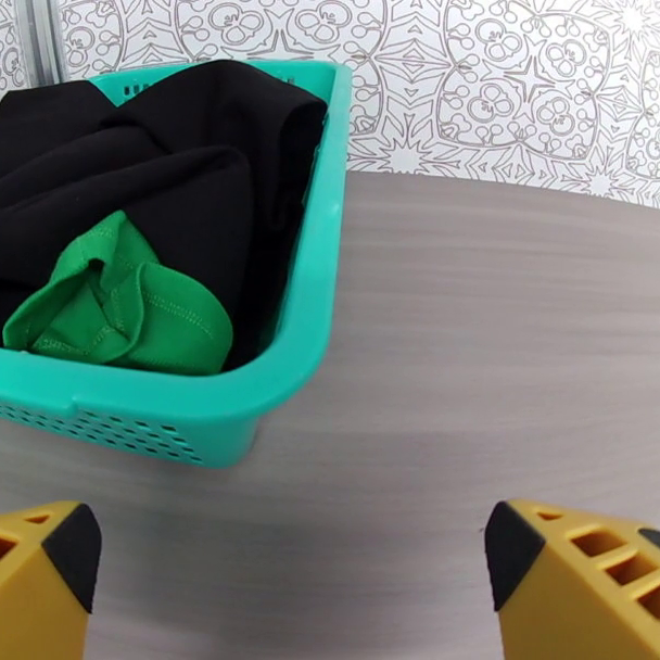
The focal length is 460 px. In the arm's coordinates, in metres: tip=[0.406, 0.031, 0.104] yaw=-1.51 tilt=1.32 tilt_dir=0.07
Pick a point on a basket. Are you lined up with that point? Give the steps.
Basket: pixel (198, 420)
Going straight down, the gripper lands at: (284, 620)
Offset right in the image ≈ -0.023 m
Offset up in the image ≈ 0.034 m
Image right, in the arm's axes = (cos(yaw), sin(yaw)) = (cos(-1.51), sin(-1.51)) = (0.061, -0.998)
Image up, in the arm's axes = (-sin(yaw), cos(yaw)) = (0.998, 0.061)
Move = offset right * image right + offset up * image up = -0.023 * (0.061, -0.998) + 0.034 * (0.998, 0.061) = (0.033, 0.025) m
Target = tip + move = (0.406, 0.031) + (0.033, 0.025) = (0.439, 0.056) m
Length of the move = sqrt(0.033^2 + 0.025^2) = 0.041 m
Lined up (within 0.02 m)? 0.041 >= 0.02, so no
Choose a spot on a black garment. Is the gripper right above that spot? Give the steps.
Black garment: pixel (206, 156)
Going straight down, the gripper lands at: (284, 620)
Offset right in the image ≈ -0.036 m
Offset up in the image ≈ 0.178 m
Image right, in the arm's axes = (cos(yaw), sin(yaw)) = (cos(-1.51), sin(-1.51)) = (0.061, -0.998)
Image up, in the arm's axes = (-sin(yaw), cos(yaw)) = (0.998, 0.061)
Move = offset right * image right + offset up * image up = -0.036 * (0.061, -0.998) + 0.178 * (0.998, 0.061) = (0.175, 0.047) m
Target = tip + move = (0.406, 0.031) + (0.175, 0.047) = (0.581, 0.078) m
Length of the move = sqrt(0.175^2 + 0.047^2) = 0.181 m
Lined up (within 0.02 m)? 0.181 >= 0.02, so no
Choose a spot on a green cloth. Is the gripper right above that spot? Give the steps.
Green cloth: pixel (113, 307)
Going straight down, the gripper lands at: (284, 620)
Offset right in the image ≈ -0.068 m
Offset up in the image ≈ 0.100 m
Image right, in the arm's axes = (cos(yaw), sin(yaw)) = (cos(-1.51), sin(-1.51)) = (0.061, -0.998)
Image up, in the arm's axes = (-sin(yaw), cos(yaw)) = (0.998, 0.061)
Move = offset right * image right + offset up * image up = -0.068 * (0.061, -0.998) + 0.100 * (0.998, 0.061) = (0.096, 0.074) m
Target = tip + move = (0.406, 0.031) + (0.096, 0.074) = (0.502, 0.105) m
Length of the move = sqrt(0.096^2 + 0.074^2) = 0.121 m
Lined up (within 0.02 m)? 0.121 >= 0.02, so no
